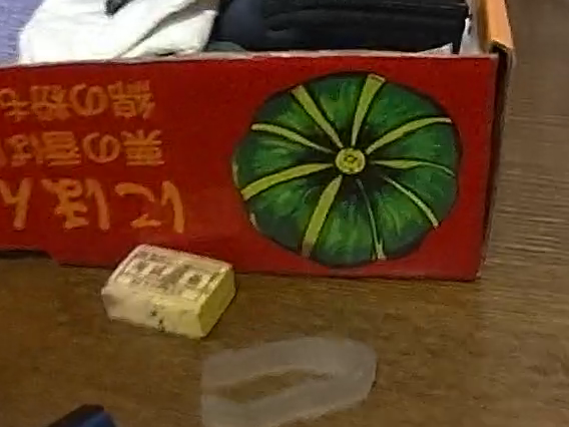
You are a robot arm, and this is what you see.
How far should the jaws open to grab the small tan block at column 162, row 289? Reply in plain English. From the image, the width of the small tan block at column 162, row 289 is estimated at 22 millimeters.
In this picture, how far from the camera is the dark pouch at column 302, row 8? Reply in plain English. From the look of it, the dark pouch at column 302, row 8 is 207 millimeters from the camera.
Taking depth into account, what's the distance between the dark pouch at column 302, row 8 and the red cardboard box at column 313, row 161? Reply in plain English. The real-world distance between the dark pouch at column 302, row 8 and the red cardboard box at column 313, row 161 is approximately 50 millimeters.
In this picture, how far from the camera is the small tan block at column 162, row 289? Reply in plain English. From where the picture was taken, the small tan block at column 162, row 289 is about 193 millimeters away.
